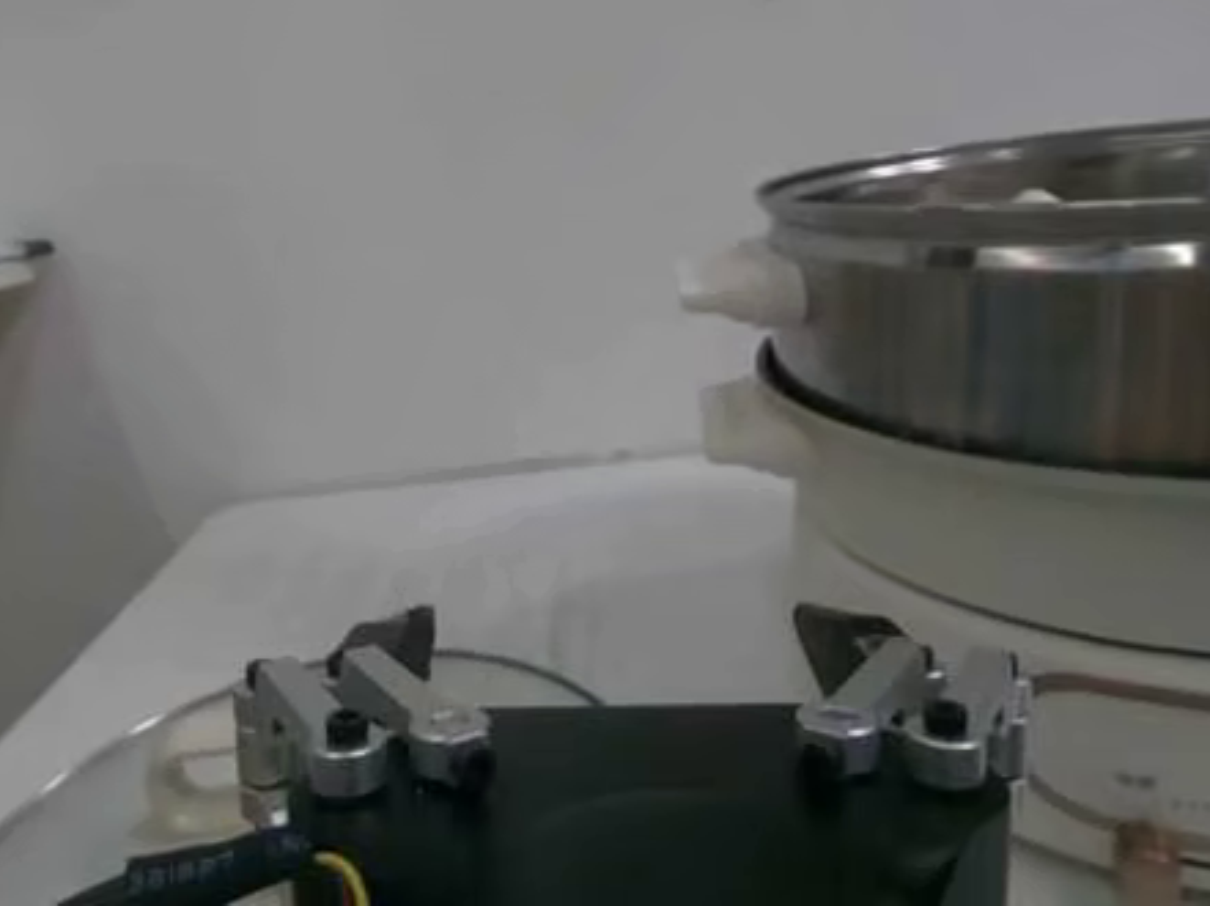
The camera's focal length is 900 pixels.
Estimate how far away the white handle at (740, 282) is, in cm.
32.9
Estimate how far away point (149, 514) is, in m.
0.725
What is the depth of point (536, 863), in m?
0.138
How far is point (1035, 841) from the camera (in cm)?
29.3
